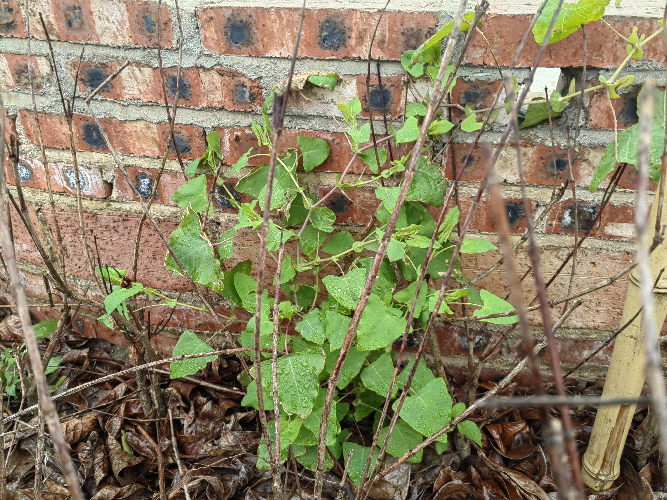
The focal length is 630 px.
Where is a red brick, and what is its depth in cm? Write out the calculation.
Pixel: (313, 38)
Edge pixels: (203, 31), (431, 32)
Size in the image = sqrt((431 - 203)^2 + (32 - 31)^2) = 228 px
Physical size ≈ 23.6 cm
Depth = focal length * physical size / size in the image = 630 * 23.6 / 228 = 65.2 cm
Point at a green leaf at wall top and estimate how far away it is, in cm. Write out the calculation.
Pixel: (195, 253)
Edge pixels: (183, 212), (214, 290)
Size in the image = sqrt((214 - 183)^2 + (290 - 212)^2) = 84 px
Physical size ≈ 8.3 cm
Depth = focal length * physical size / size in the image = 630 * 8.3 / 84 = 62.2 cm
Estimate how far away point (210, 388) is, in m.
0.776
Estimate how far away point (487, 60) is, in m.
0.637
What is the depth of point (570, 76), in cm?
64.4
